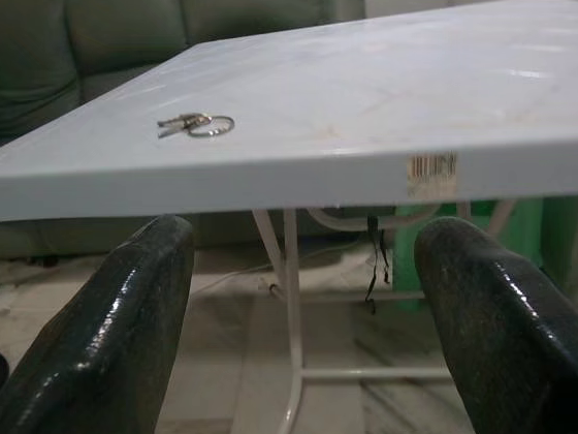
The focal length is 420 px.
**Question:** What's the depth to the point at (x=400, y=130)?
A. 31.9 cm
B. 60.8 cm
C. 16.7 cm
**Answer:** A

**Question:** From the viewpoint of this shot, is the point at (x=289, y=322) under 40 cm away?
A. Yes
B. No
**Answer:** B

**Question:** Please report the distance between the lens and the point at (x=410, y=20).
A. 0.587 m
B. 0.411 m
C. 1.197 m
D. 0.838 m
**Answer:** D

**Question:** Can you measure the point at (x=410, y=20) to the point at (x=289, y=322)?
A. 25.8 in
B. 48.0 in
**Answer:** A

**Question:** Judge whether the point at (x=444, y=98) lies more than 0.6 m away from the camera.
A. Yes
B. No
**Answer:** B

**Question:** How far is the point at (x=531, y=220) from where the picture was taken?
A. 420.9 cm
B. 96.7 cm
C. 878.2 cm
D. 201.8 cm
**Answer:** B

